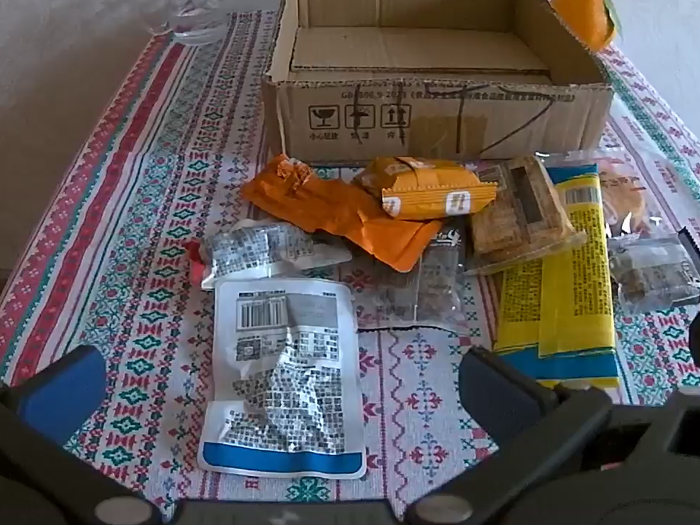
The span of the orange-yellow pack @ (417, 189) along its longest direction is 8.3 cm.
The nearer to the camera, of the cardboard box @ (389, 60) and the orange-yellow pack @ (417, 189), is the orange-yellow pack.
